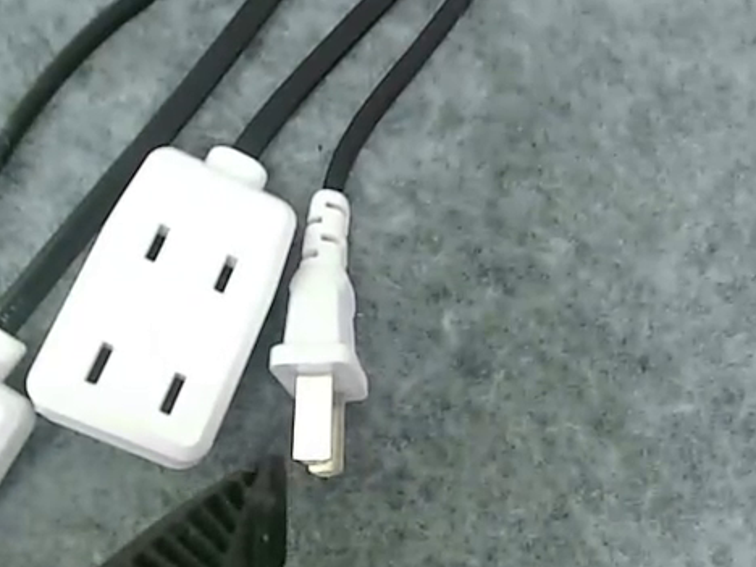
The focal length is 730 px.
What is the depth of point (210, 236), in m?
0.12
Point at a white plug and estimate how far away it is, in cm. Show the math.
Pixel: (314, 364)
Edge pixels: (304, 236), (329, 476)
Span in pixels = √((329 − 304)² + (476 − 236)²) = 241 px
Physical span ≈ 4.4 cm
Distance from the camera = focal length × physical span ÷ span in pixels = 730 × 4.4 ÷ 241 = 13.3 cm
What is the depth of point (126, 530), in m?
0.13
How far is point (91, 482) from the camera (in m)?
0.13
